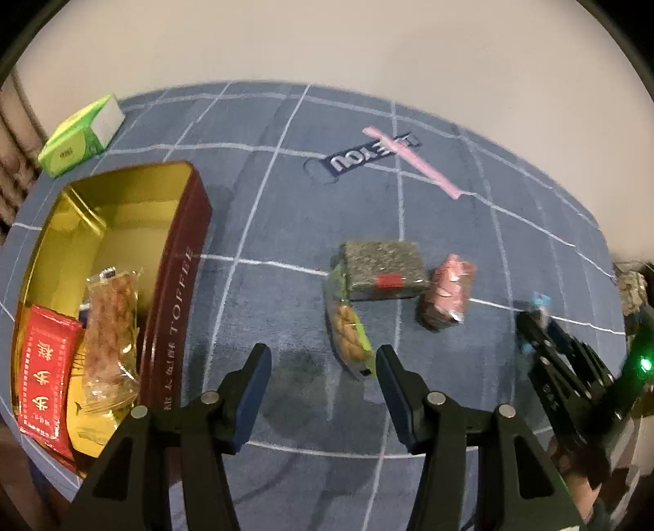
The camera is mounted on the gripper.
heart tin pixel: not visible
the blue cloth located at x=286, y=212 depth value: 20.1 cm
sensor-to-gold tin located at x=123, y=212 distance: 18.3 cm
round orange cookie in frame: false
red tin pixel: x=180, y=293
